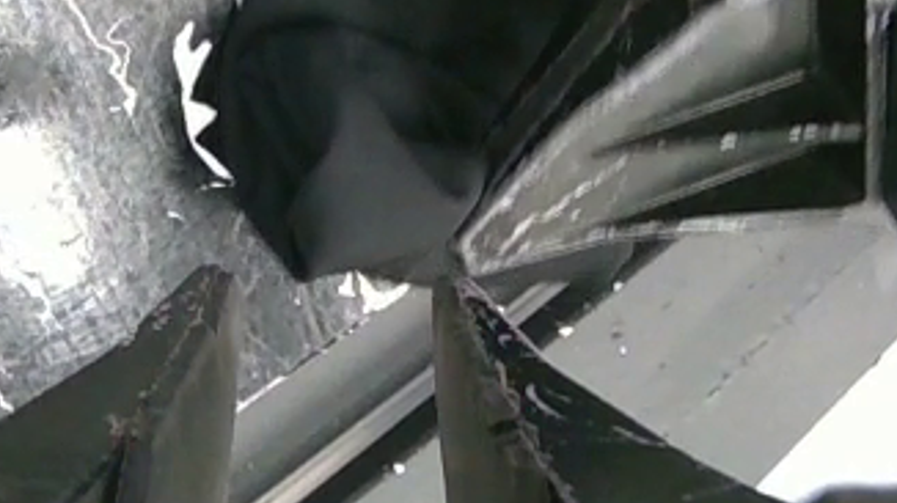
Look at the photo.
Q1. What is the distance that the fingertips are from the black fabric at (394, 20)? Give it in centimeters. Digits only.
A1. 8.7

